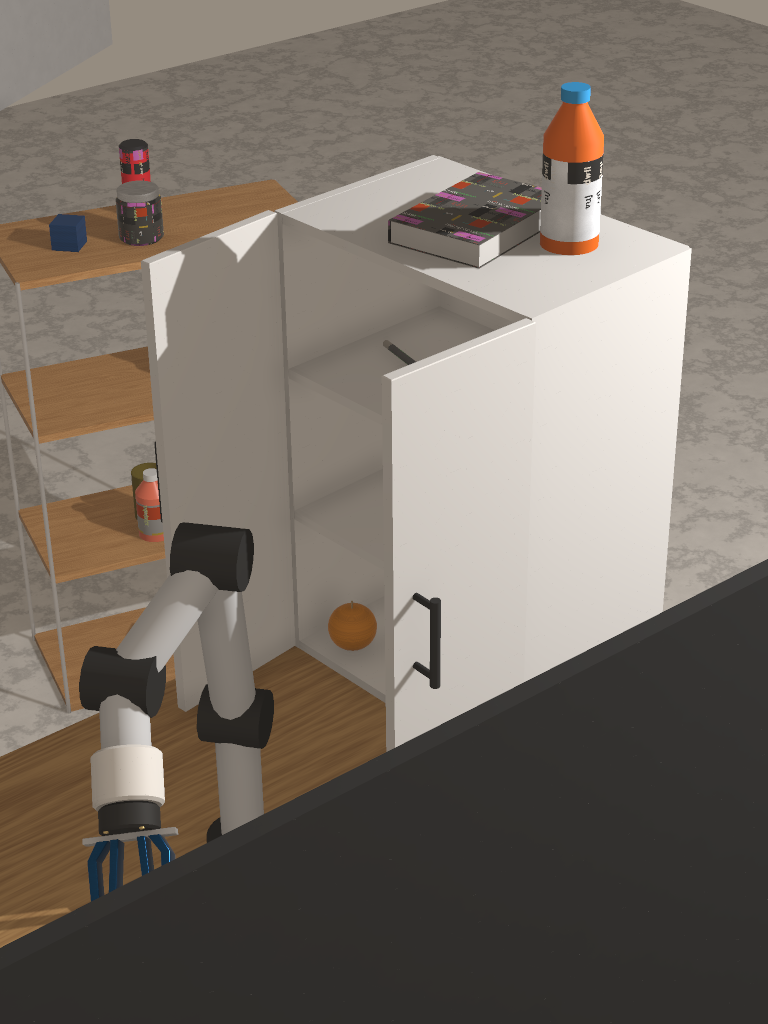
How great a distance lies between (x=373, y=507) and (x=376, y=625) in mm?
162

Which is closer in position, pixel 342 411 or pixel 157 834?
pixel 157 834

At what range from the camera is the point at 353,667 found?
7.691ft

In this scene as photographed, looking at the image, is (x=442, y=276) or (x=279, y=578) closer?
(x=442, y=276)

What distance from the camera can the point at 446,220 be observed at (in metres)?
2.00

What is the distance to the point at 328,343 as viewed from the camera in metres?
2.23

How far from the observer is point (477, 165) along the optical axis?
6.24 metres

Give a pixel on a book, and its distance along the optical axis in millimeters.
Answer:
(470, 220), 2003 millimeters

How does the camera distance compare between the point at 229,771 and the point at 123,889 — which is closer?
the point at 123,889

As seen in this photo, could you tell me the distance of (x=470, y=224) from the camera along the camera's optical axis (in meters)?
1.99

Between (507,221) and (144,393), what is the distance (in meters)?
1.64

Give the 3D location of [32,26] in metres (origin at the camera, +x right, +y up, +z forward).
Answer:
(-1.276, 1.762, 6.844)

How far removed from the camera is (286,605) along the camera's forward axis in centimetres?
235.9

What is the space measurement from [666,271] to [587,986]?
74.2cm

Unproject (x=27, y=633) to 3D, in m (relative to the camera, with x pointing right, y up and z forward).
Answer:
(-0.746, -0.254, 3.944)

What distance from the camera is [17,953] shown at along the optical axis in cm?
137.9

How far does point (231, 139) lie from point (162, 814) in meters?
4.65

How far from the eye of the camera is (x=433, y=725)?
199.8cm
